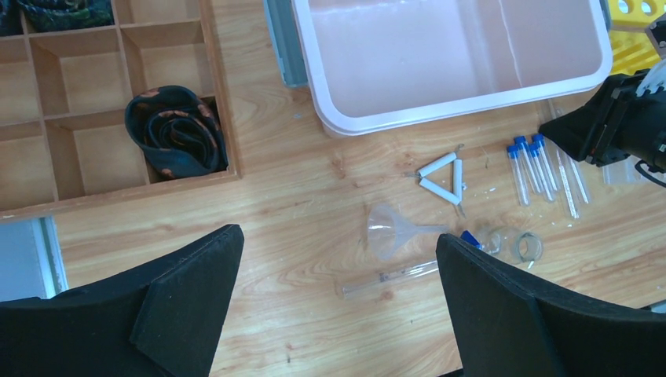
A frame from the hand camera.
So is the funnel left of the fingers, or right of them?
The funnel? right.

Looking at the gripper, is the brown wooden compartment tray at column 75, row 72 off to its left or its right?
left

Give the along-axis distance from the fingertip plane to the funnel.
16 centimeters more.

Distance from the jaw tips to the brown wooden compartment tray along the approach axis?
26 centimeters from the fingertips.

